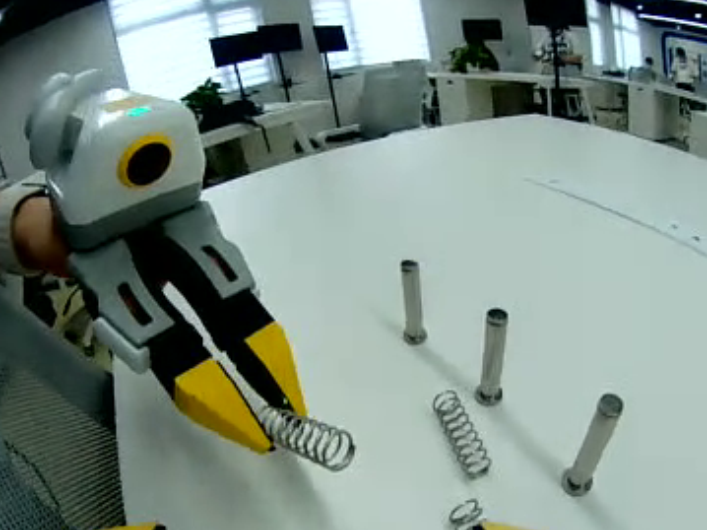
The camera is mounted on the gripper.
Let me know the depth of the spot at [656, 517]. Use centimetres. Looks like 13.6 cm.
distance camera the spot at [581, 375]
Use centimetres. Looks like 23.3 cm.
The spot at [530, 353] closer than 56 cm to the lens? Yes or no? yes
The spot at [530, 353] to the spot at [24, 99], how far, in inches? approx 192.8 in
